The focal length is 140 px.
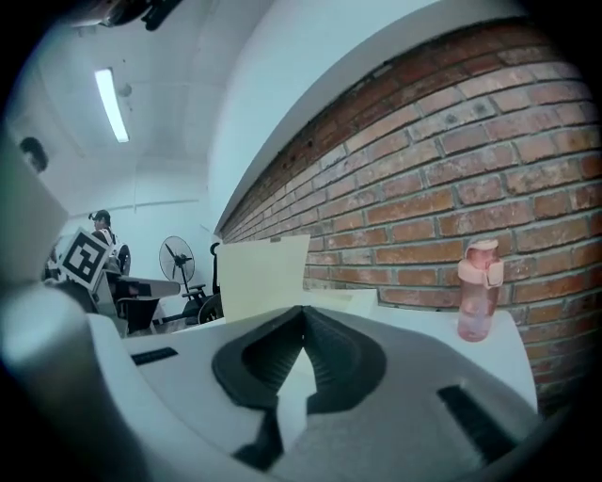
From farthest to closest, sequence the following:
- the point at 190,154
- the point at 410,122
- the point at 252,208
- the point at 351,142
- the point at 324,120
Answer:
1. the point at 190,154
2. the point at 252,208
3. the point at 324,120
4. the point at 351,142
5. the point at 410,122

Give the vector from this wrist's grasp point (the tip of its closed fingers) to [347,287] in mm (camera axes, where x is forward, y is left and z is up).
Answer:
(368, -163, -132)

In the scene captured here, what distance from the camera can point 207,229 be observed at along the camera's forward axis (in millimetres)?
2338

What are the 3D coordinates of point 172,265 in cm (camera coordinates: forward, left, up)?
(172.2, 204.7, -47.4)

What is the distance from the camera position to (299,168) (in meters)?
0.591

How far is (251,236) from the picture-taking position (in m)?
1.136

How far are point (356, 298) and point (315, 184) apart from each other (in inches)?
16.74

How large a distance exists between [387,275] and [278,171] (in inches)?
26.94

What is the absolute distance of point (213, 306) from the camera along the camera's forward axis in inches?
38.65

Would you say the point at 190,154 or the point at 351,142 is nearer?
the point at 351,142

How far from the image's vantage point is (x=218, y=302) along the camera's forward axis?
3.313 ft

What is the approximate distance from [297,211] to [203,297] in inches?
65.73

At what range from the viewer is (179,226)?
203.3 cm

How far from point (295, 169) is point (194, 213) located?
256.9 cm

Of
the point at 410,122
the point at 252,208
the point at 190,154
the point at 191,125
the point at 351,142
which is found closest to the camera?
the point at 410,122

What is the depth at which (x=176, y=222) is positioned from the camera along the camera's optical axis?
79.12 inches

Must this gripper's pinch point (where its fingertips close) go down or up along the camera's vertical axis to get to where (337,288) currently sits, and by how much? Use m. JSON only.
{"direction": "down", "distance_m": 0.148}

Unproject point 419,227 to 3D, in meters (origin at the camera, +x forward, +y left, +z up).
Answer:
(0.286, -0.282, 0.020)

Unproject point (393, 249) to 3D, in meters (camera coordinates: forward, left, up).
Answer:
(0.345, -0.243, -0.036)

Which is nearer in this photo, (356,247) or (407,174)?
(407,174)

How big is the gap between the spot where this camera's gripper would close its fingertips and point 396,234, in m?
0.345

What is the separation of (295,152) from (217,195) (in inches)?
52.12

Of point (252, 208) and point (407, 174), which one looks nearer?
point (407, 174)

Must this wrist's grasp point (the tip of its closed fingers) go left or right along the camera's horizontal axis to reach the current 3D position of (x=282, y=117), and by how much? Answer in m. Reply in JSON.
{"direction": "left", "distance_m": 0.066}

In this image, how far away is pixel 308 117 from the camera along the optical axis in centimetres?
42.9

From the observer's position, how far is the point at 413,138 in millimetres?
257

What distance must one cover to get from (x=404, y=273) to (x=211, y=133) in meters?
3.139
